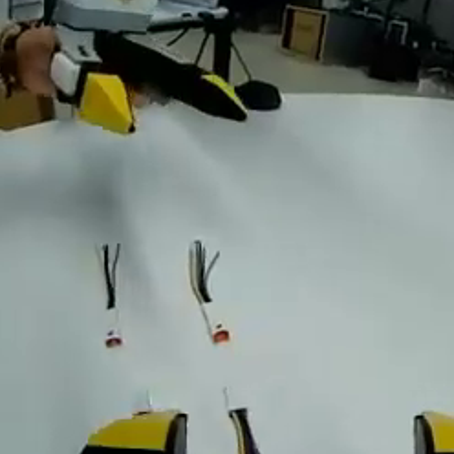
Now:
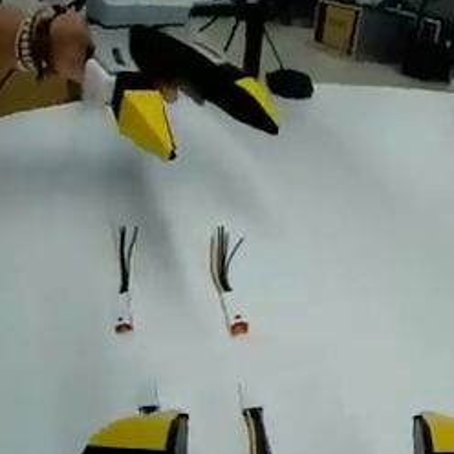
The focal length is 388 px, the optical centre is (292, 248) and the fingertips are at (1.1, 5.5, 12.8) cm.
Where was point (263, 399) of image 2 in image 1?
[247, 401]
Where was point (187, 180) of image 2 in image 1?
[160, 194]
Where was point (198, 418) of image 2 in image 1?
[189, 422]
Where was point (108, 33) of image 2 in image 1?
[74, 34]
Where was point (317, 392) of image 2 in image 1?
[298, 394]
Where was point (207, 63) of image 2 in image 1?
[172, 63]
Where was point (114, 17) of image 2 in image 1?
[81, 19]
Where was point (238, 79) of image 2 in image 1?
[204, 75]
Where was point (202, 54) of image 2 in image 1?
[167, 56]
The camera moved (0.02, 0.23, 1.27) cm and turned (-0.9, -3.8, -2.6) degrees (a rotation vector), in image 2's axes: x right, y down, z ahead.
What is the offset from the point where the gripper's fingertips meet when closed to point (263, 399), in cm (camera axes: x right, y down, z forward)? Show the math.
In image 1: (247, 401)
Lens distortion: too large to triangulate
Depth ≈ 18.6 cm
Right of the camera ≈ -1.4 cm
Down from the camera ≈ 7.7 cm
Offset = (right, down, depth) − fingertips = (-1.4, 7.7, 18.6) − (1.1, 5.5, 12.8) = (-2.5, 2.2, 5.8) cm
Between the fingers? no
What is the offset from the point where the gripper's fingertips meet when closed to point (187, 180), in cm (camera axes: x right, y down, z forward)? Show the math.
In image 1: (160, 194)
Lens distortion: small
With the camera's turn undone = (160, 194) rotated by (0.9, 3.8, 2.6) degrees = (190, 184)
Shift in y = 184 − 180 = 4 px, too small to triangulate
Depth ≈ 33.9 cm
Right of the camera ≈ -9.5 cm
Down from the camera ≈ -6.2 cm
Offset = (right, down, depth) − fingertips = (-9.5, -6.2, 33.9) − (1.1, 5.5, 12.8) = (-10.6, -11.7, 21.1) cm
Between the fingers? no
